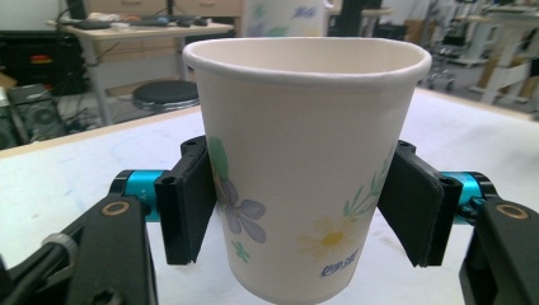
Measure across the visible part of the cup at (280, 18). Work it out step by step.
Real size ≈ 5.9 cm
Edge pixels: (242, 18), (327, 18)
Size in pixels = 327 − 242 = 85 px
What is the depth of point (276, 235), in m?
0.077
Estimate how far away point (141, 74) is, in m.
1.758
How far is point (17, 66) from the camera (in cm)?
206.5
